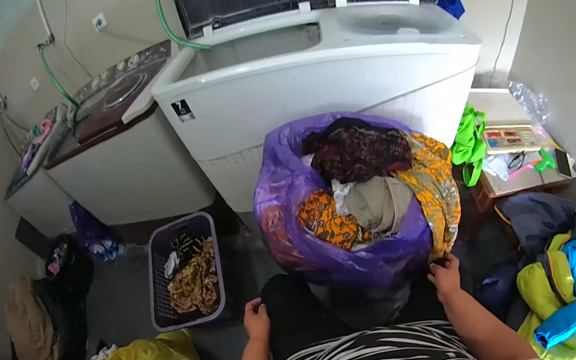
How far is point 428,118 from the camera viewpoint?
74.3 cm

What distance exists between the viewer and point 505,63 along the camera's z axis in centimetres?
105.6

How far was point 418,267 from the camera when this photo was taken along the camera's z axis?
2.120 ft

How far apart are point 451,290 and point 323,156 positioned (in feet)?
1.363

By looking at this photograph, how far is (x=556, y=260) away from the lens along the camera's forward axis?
467 mm

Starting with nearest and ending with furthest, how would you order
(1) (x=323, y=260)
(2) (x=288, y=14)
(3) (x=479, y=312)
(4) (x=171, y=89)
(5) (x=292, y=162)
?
(3) (x=479, y=312), (1) (x=323, y=260), (5) (x=292, y=162), (4) (x=171, y=89), (2) (x=288, y=14)

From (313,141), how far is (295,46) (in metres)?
0.676

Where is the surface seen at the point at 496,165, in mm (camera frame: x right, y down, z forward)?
(771, -69, 789)

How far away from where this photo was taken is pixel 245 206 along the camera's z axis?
1.129 metres

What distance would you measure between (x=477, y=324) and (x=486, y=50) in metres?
1.353

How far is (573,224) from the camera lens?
22.81 inches

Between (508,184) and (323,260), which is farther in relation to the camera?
(508,184)

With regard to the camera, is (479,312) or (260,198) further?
(260,198)

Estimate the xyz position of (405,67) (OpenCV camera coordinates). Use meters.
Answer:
(0.296, -0.308, 0.621)

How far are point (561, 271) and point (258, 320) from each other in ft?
2.830

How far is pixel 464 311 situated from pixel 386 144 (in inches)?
15.70

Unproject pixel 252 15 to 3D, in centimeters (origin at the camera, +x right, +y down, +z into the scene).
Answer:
(-17.5, -65.0, 92.7)

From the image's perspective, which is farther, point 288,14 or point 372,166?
point 288,14

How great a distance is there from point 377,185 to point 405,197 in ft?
0.234

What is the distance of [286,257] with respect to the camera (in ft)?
2.200

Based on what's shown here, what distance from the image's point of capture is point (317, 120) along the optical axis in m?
0.683

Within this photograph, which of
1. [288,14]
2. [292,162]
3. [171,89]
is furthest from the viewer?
[288,14]

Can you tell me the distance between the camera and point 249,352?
0.469m
